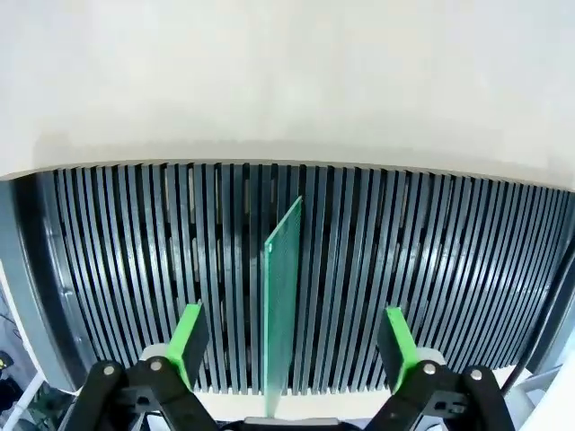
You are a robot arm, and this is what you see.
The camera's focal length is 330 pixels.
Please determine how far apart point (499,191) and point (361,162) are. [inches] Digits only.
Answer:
4.0
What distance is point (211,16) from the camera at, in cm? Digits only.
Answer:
16.5
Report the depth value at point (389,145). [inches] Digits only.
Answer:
7.7
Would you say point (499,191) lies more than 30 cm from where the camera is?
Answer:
no
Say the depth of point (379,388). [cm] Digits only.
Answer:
23.7
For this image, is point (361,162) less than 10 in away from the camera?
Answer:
yes
